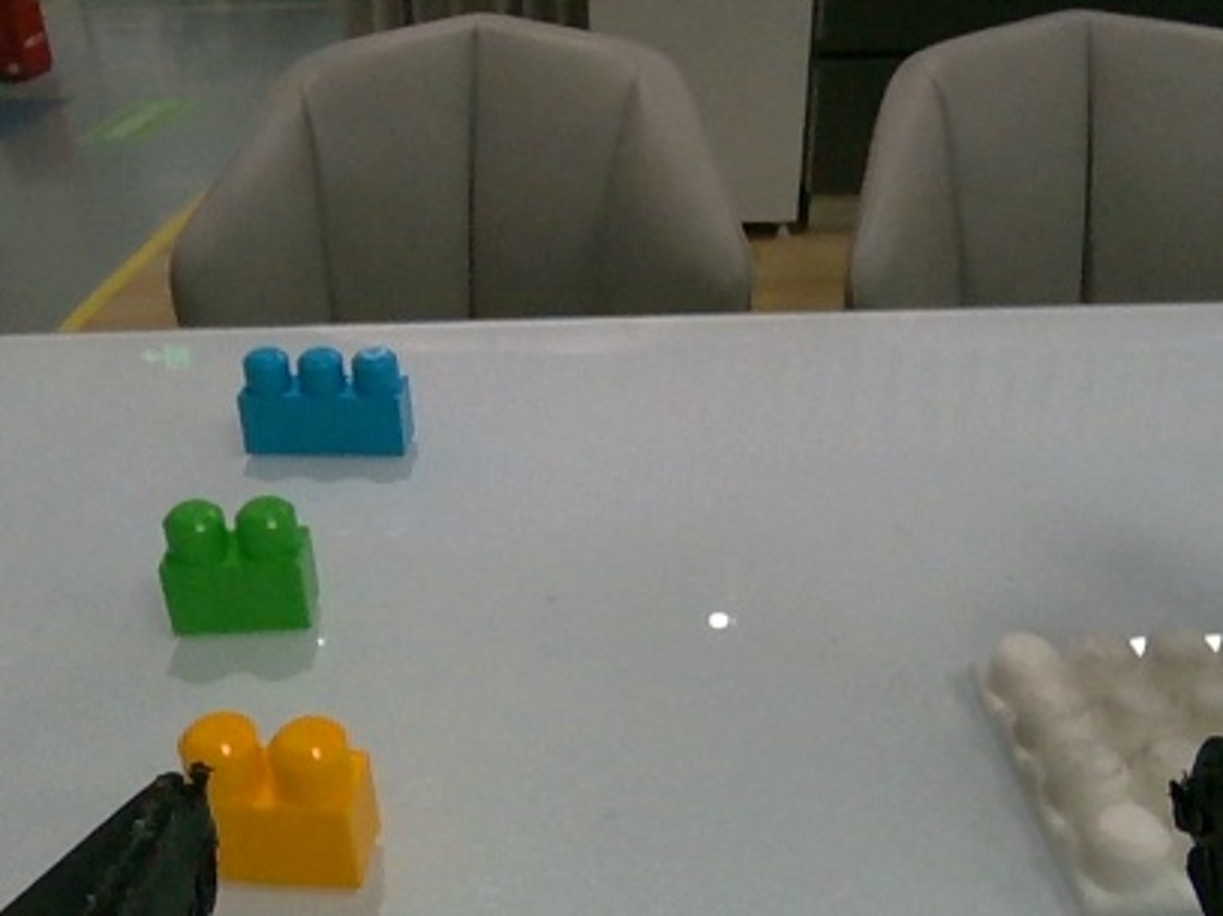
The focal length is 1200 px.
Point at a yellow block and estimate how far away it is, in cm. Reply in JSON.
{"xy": [280, 803], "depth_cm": 40.4}
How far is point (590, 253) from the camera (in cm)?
96.9
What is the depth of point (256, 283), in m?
0.934
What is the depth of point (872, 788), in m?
0.457
